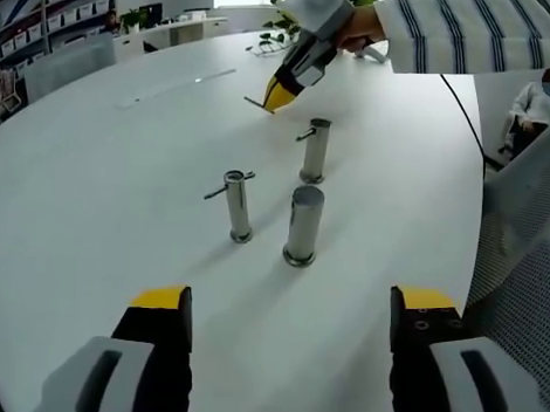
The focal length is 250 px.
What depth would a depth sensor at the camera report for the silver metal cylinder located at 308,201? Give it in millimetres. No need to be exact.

Depth: 144 mm.

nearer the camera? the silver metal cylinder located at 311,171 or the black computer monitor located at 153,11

The silver metal cylinder is nearer the lens.

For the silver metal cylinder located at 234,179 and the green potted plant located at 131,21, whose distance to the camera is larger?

Farther: the green potted plant

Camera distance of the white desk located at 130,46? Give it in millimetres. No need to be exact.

2042 mm, roughly.

